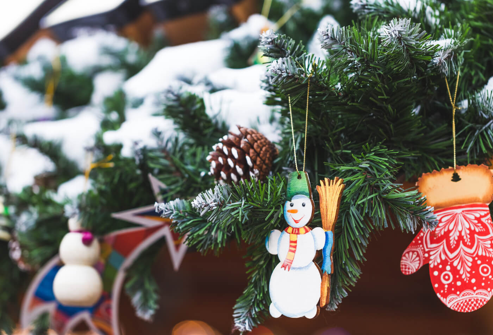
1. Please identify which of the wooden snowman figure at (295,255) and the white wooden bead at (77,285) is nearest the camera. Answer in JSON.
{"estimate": "wooden snowman figure"}
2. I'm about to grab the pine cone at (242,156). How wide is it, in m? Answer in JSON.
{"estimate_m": 0.040}
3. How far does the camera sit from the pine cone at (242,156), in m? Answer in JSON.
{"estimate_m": 0.372}
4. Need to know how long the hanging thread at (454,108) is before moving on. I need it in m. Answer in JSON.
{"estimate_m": 0.075}
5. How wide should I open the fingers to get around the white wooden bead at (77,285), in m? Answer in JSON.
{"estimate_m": 0.043}
